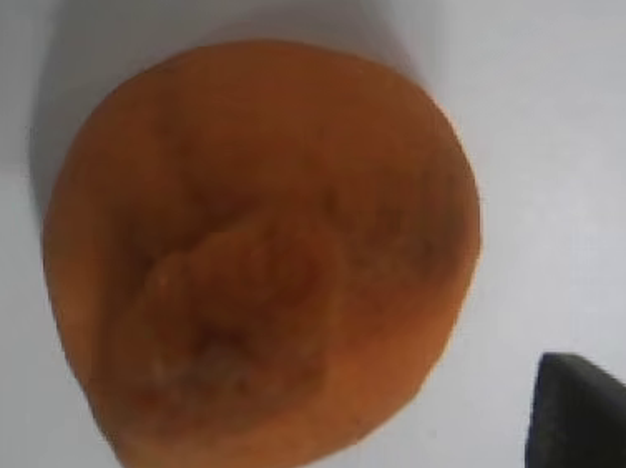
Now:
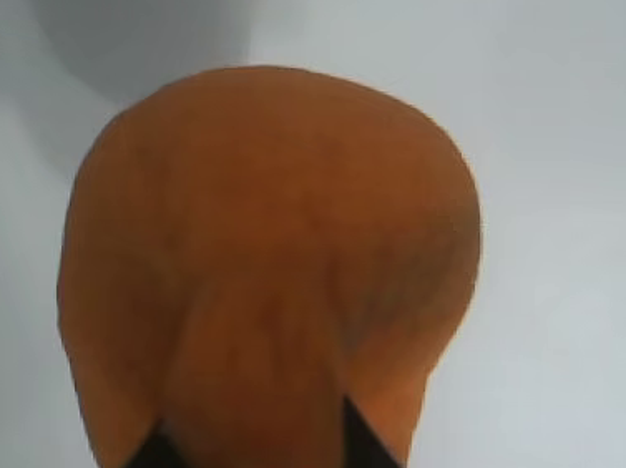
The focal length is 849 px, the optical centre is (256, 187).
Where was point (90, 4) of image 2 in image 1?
out of view
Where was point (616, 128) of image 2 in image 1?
out of view
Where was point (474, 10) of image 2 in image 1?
out of view
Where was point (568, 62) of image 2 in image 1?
out of view
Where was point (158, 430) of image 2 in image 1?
on the gripper
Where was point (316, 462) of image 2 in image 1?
on the gripper
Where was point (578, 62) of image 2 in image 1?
out of view
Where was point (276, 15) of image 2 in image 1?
out of view
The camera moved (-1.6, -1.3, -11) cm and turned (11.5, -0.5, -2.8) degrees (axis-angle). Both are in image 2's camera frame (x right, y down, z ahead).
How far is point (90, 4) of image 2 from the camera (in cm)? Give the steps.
Match in image 1: out of view, so can't triangulate
Depth ≈ 28.8 cm
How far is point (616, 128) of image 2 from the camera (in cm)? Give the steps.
Match in image 1: out of view, so can't triangulate
Depth ≈ 27.8 cm
